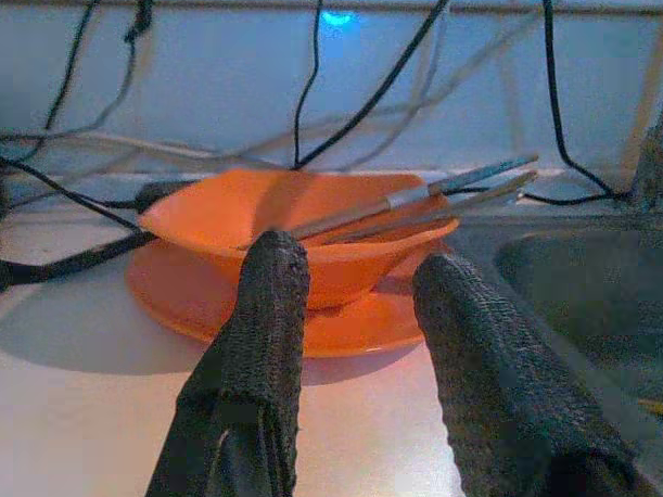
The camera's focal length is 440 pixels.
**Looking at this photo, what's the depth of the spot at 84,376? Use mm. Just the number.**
223

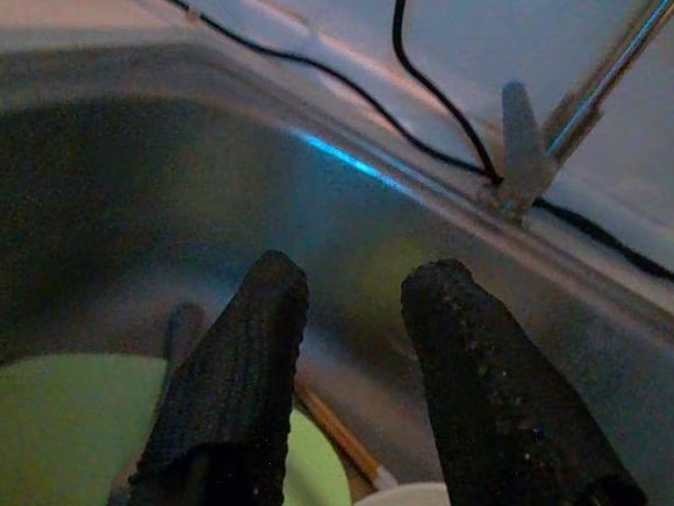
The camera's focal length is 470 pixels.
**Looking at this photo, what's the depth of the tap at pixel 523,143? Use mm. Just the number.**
294

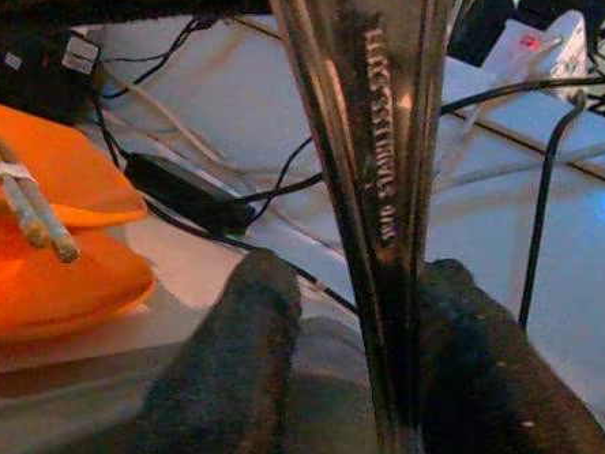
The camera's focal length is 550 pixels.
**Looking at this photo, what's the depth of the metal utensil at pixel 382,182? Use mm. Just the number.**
74

